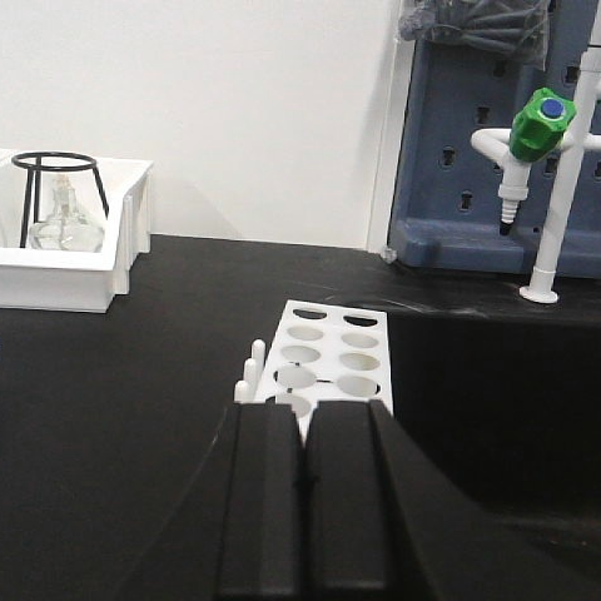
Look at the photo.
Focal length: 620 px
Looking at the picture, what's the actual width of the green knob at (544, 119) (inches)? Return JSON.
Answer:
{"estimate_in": 1.5}
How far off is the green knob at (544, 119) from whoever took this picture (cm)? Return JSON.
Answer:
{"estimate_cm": 47.8}
